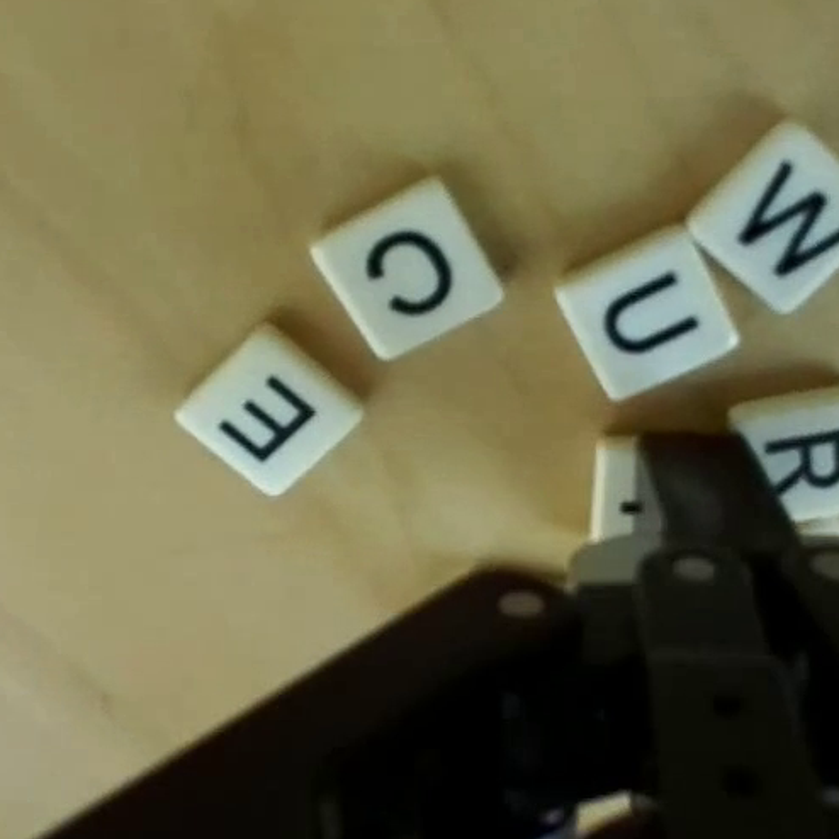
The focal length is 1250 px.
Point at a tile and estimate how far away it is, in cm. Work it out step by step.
Location: (405, 264)
Edges: (345, 304), (474, 236)
Size in pixels = √((474 - 345)² + (304 - 236)²) = 146 px
True size ≈ 1.9 cm
Distance = focal length · true size / size in pixels = 1250 · 1.9 / 146 = 16.3 cm
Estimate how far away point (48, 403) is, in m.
0.17
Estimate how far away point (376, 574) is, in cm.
18.1
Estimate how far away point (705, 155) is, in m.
0.15
